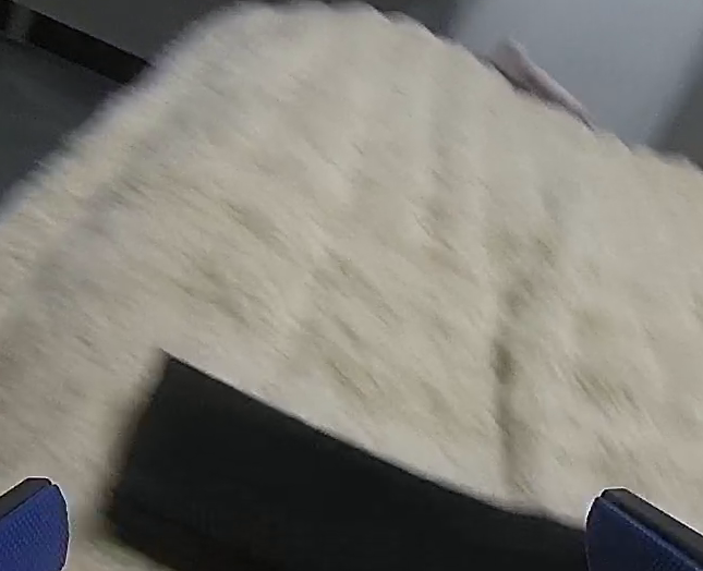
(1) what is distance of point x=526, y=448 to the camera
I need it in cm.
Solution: 37.7cm
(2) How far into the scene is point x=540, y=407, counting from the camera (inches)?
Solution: 16.2in
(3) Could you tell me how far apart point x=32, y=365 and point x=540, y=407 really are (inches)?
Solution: 10.0in
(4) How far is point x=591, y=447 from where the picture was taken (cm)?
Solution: 40.1cm
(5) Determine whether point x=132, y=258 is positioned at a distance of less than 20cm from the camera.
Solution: no
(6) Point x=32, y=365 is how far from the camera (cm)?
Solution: 27.3cm
